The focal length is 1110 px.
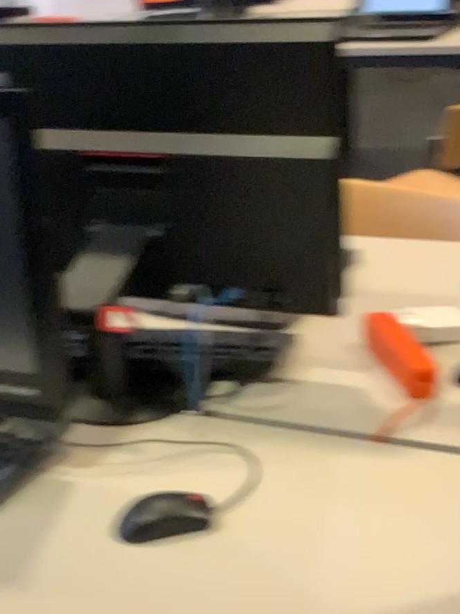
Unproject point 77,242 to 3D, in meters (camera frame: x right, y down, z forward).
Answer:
(-0.21, -0.09, 1.50)

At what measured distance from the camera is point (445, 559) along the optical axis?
1148 mm

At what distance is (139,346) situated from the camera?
1.46 meters

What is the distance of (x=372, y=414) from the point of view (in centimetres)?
144

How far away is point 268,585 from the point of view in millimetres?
1118

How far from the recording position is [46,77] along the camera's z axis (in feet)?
4.86

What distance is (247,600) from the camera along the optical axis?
1.10 metres

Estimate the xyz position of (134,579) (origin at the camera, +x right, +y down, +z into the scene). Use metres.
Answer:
(-0.10, 0.28, 1.14)

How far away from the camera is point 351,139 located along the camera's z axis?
1402 millimetres

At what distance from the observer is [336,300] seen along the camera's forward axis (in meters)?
1.74

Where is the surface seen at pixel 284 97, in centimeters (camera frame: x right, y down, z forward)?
(7, -26, 141)

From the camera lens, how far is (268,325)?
165 centimetres
